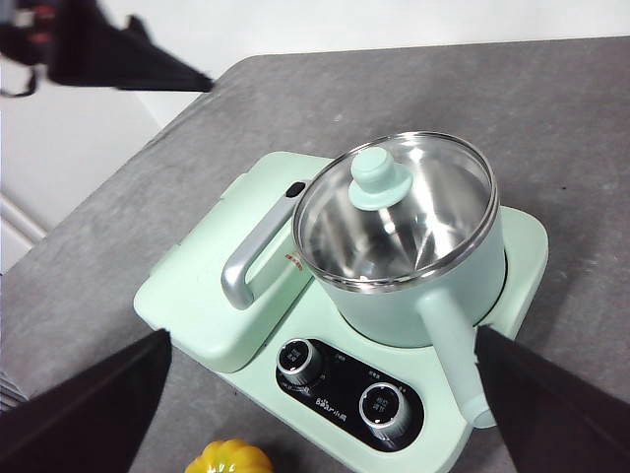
Work out how much the end effector should move sideways and vertically to point at the pumpkin seen at (228,458).
Options: 77 millimetres to the left / 227 millimetres down | 77 millimetres to the right / 227 millimetres down | 77 millimetres to the right / 227 millimetres up | 77 millimetres to the left / 227 millimetres up
Answer:
77 millimetres to the left / 227 millimetres down
Which side would I find the steamer seen at (413,306) on relative to my fingers, left or right?
Options: left | right
Answer:
right
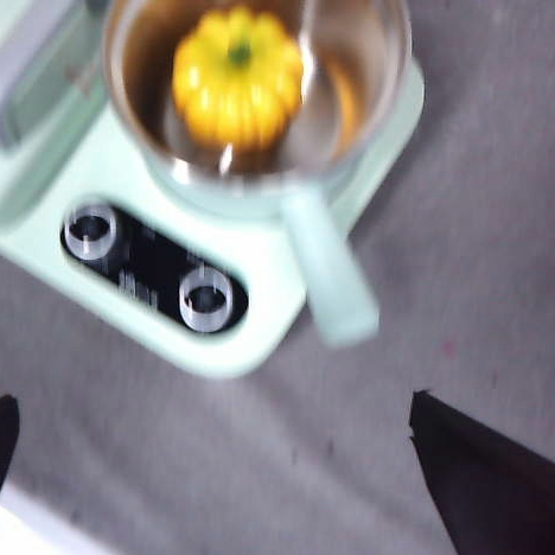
Work out how much the end effector should move sideways and vertically to point at the pumpkin seen at (238,74).
Options: 14 millimetres to the right / 73 millimetres up | 14 millimetres to the right / 73 millimetres down
Answer:
14 millimetres to the right / 73 millimetres up
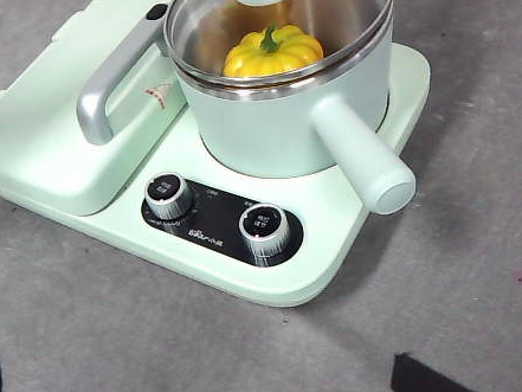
Work out how much the end effector should move sideways and vertically to point at the pumpkin seen at (272,51).
Options: 60 millimetres to the left / 62 millimetres up | 60 millimetres to the right / 62 millimetres up | 60 millimetres to the left / 62 millimetres down | 60 millimetres to the right / 62 millimetres down
Answer:
60 millimetres to the right / 62 millimetres up
